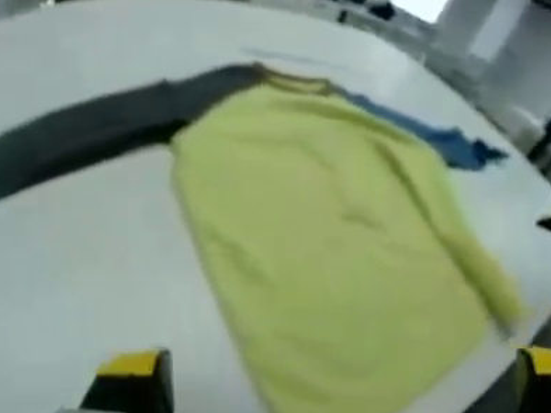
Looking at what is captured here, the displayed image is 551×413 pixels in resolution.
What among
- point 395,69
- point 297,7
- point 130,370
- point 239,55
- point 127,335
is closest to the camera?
point 130,370

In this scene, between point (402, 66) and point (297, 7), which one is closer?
point (402, 66)

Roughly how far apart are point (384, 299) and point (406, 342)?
0.113 ft

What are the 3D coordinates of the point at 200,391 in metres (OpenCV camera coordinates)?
(-0.043, 0.091, 0.128)

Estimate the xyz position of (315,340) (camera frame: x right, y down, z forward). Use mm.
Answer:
(21, 77, 159)

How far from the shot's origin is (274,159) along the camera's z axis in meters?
0.270

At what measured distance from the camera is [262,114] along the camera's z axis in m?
0.321

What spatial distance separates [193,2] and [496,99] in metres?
5.081

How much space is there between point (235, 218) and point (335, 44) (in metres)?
0.698

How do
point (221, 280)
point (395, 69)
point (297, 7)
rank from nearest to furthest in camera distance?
point (221, 280) → point (395, 69) → point (297, 7)

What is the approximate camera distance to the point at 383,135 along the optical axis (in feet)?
1.203

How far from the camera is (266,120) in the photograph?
315 millimetres

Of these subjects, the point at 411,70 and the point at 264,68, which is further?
the point at 411,70

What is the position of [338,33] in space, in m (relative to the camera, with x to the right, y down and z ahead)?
(0.178, -0.588, 0.871)

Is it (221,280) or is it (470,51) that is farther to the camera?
(470,51)

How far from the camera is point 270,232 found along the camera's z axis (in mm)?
209

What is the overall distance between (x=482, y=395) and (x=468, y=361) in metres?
0.031

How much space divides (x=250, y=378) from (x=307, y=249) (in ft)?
0.323

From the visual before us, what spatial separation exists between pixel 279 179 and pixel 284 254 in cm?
7.7

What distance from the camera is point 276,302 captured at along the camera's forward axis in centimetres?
17.2

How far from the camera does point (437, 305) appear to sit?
0.197 meters

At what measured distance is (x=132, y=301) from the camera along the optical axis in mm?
153

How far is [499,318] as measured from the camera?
0.645 feet
